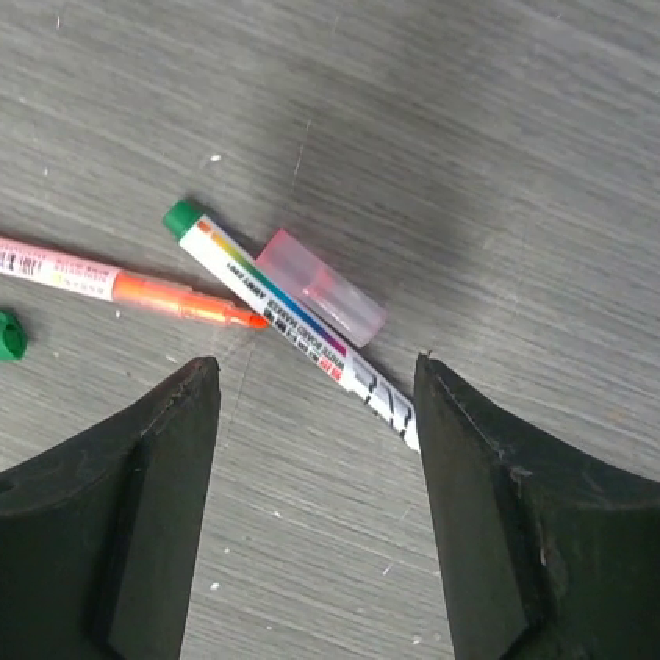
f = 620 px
### Which half of the picture (left or right) would you mask so that the orange highlighter at pixel (49,268) stays visible?
Right

### To slide the orange highlighter at pixel (49,268) away from the centre of the photo, which side of it should I push, right or left?
Right

